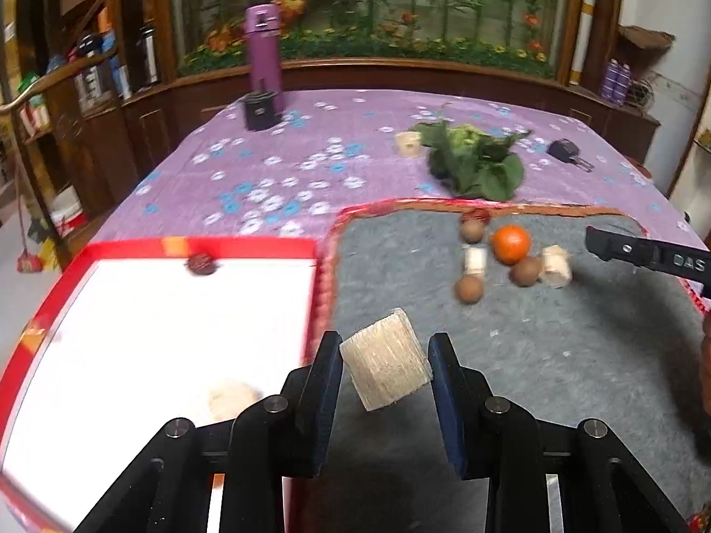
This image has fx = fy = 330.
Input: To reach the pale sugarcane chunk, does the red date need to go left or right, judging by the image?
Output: Right.
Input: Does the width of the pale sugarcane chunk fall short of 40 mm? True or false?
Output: True.
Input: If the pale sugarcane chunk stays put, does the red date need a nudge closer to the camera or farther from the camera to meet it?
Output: Closer.
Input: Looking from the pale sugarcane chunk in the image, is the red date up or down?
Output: Up.
